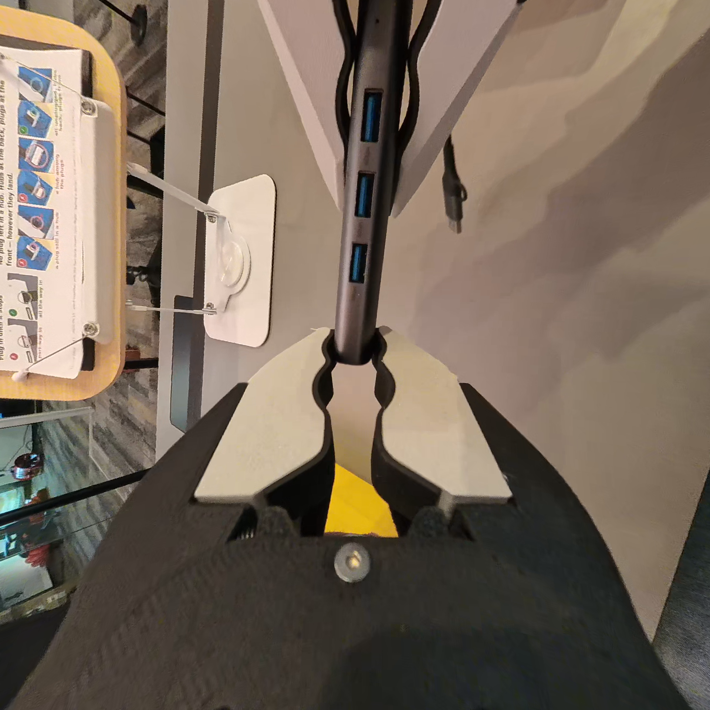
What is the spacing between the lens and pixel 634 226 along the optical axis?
185 mm

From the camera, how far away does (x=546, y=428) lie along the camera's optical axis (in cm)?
21.8

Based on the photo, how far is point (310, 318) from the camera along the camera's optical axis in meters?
0.354

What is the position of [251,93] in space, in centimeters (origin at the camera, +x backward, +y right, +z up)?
(-40.0, -13.9, 35.0)

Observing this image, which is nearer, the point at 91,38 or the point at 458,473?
the point at 458,473

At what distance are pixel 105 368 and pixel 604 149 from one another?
17.79 inches

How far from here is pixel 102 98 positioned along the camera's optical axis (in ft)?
0.890

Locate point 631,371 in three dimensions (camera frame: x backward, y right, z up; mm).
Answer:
(-189, 175, -11)

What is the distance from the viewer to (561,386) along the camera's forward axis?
212 millimetres

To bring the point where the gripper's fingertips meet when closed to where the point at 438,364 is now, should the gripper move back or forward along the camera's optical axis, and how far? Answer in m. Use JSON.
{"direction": "back", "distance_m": 0.041}

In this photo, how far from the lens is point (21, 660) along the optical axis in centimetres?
75.9

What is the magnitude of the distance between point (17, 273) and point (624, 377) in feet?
1.628

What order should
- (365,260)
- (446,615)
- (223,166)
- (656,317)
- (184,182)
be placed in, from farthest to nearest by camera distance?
(184,182) → (223,166) → (656,317) → (365,260) → (446,615)

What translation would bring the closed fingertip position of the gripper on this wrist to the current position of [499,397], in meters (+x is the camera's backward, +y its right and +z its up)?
(-0.093, 0.114, -0.044)

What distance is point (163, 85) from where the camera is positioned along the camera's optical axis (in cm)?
202.6

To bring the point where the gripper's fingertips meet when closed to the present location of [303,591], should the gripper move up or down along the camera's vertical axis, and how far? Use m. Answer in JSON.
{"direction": "down", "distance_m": 0.047}

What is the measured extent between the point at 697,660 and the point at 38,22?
27.06 inches

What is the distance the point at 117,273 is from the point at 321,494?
0.330 meters

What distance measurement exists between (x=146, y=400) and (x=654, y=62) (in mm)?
2987

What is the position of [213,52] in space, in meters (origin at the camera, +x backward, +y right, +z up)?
(-0.448, -0.213, 0.454)

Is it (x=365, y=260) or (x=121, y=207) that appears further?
(x=121, y=207)

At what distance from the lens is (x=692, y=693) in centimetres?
19.0

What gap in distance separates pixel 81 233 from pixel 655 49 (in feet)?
1.433

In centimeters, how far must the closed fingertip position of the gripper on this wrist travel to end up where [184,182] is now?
56.1

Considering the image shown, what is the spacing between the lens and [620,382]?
19.2 cm

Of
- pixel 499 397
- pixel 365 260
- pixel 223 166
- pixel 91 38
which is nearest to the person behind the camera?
pixel 365 260

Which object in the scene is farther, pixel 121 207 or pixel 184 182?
pixel 184 182
